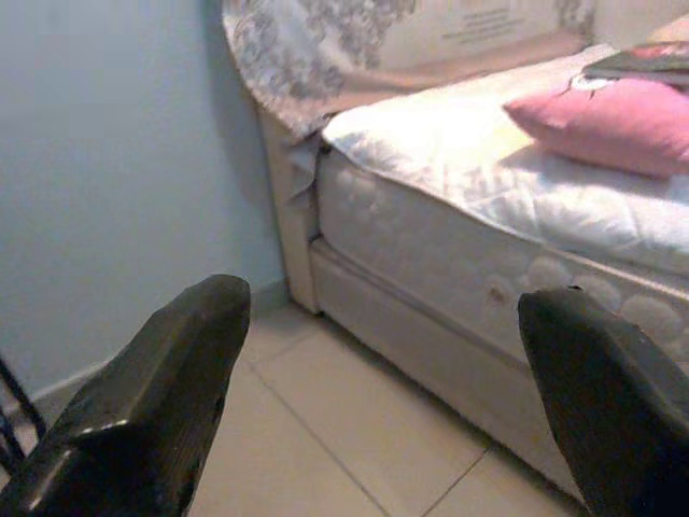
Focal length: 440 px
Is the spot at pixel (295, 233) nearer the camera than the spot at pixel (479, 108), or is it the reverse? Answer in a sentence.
From the camera's viewpoint, the closer of the spot at pixel (295, 233) and the spot at pixel (479, 108) is the spot at pixel (479, 108).
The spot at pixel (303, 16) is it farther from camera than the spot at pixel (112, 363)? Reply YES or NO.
YES
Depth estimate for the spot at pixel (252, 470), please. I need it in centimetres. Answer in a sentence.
The distance between the lens and the spot at pixel (252, 470) is 87.6 cm.
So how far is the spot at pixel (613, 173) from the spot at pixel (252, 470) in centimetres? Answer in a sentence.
The spot at pixel (252, 470) lies at a distance from the spot at pixel (613, 173) of about 81.7 cm.
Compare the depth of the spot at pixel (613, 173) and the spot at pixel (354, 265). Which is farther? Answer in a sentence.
Of the spot at pixel (613, 173) and the spot at pixel (354, 265), the one farther from the camera is the spot at pixel (354, 265).
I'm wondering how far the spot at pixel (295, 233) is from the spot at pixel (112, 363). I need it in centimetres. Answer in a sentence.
Measured point to point, the spot at pixel (112, 363) and the spot at pixel (295, 233) are 105.0 cm apart.
